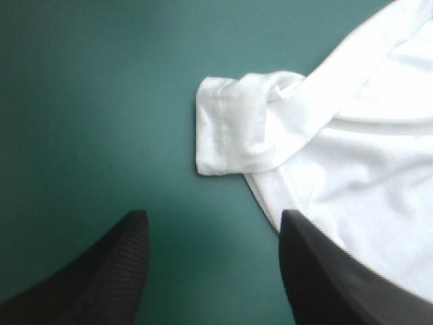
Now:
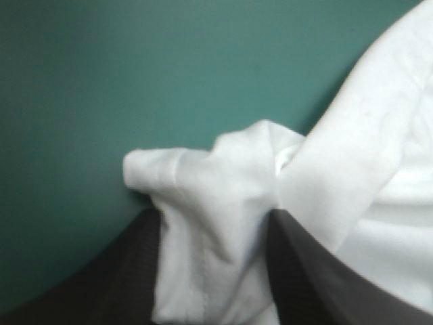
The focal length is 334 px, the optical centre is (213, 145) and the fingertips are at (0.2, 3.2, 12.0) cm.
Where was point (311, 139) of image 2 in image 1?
[306, 79]
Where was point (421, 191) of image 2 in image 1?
[364, 117]
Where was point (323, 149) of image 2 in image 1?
[307, 86]
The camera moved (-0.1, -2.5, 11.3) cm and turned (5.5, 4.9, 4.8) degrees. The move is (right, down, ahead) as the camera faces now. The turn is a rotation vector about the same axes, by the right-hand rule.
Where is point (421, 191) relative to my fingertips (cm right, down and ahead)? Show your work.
Match in image 1: (364, 117)
Lens distortion: small
With the camera's turn undone = (364, 117) rotated by (-5.5, -4.9, -4.8) degrees = (329, 139)
Disparity in x = 329 - 421 = -92 px
Pixels from centre = 329 - 213 = 116 px
Depth = (focal length · move right - pixels from centre · move ahead) / disparity = (334 · (-0.1) - 116 · 11.3) / (-92) = (-33.4 - 1310.8) / (-92) = -1344.2 / (-92) = 14.6 cm
Right of the camera = (x - centre x) · depth / focal length = (421 - 213) · 14.6 / 334 = 9.1 cm
Down from the camera = (y - centre y) · depth / focal length = (191 - 145) · 14.6 / 334 = 2.0 cm
From the fingertips = (right, down, depth) - fingertips = (9.1, 2.0, 14.6) - (0.2, 3.2, 12.0) = (8.9, -1.2, 2.6) cm
Between the fingers? no
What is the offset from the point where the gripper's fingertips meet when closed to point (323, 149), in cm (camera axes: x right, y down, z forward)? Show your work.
Match in image 1: (307, 86)
Lens distortion: small
With the camera's turn undone = (307, 86) rotated by (-5.5, -4.9, -4.8) degrees = (272, 113)
Disparity in x = 272 - 323 = -51 px
Pixels from centre = 272 - 213 = 59 px
Depth = (focal length · move right - pixels from centre · move ahead) / disparity = (334 · (-0.1) - 59 · 11.3) / (-51) = (-33.4 - 666.7) / (-51) = -700.1 / (-51) = 13.7 cm
Right of the camera = (x - centre x) · depth / focal length = (323 - 213) · 13.7 / 334 = 4.5 cm
Down from the camera = (y - centre y) · depth / focal length = (149 - 145) · 13.7 / 334 = 0.2 cm
From the fingertips = (right, down, depth) - fingertips = (4.5, 0.2, 13.7) - (0.2, 3.2, 12.0) = (4.3, -3.0, 1.7) cm
Between the fingers? no
